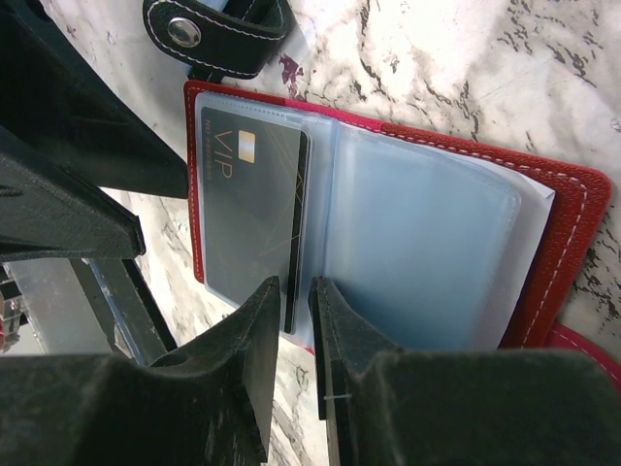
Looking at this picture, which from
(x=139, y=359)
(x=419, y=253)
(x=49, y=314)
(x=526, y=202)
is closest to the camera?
(x=526, y=202)

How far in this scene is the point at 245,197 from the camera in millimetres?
152

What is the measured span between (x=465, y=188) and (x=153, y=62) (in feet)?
0.564

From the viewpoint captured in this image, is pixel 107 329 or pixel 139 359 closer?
pixel 139 359

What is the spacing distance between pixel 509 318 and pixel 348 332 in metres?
0.043

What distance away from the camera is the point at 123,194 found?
26.3 centimetres

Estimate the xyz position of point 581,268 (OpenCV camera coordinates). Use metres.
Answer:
(0.066, 0.008, 0.093)

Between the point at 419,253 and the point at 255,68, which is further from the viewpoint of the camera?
the point at 255,68

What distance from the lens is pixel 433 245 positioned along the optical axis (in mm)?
104

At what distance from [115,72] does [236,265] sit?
0.146m

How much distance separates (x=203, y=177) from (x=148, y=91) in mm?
76

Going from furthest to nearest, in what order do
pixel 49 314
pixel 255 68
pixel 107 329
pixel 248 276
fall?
pixel 49 314, pixel 107 329, pixel 248 276, pixel 255 68

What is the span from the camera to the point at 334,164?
125 mm

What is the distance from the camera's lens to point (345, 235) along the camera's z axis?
0.129 metres

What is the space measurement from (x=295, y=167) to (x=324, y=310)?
0.050m

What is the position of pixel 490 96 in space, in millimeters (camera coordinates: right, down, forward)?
(45, -35, 95)

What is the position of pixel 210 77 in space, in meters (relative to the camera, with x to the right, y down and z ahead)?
(-0.044, -0.067, 0.160)

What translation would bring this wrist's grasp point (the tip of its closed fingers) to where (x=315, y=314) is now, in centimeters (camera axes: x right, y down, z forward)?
(0.7, 0.7, -2.0)

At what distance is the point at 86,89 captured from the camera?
0.139 m

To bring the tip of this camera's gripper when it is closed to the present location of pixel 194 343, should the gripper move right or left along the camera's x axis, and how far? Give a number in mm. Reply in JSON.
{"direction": "left", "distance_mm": 21}

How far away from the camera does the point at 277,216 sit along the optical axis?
145 mm

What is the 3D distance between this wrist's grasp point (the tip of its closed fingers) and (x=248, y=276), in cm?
2.8

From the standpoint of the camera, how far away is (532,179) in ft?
0.291

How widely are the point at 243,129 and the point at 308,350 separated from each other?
0.096m

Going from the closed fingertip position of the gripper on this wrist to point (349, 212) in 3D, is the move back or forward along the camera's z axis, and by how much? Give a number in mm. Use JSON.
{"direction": "back", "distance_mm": 24}

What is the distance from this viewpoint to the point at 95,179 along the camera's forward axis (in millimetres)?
161

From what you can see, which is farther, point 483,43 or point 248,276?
point 248,276
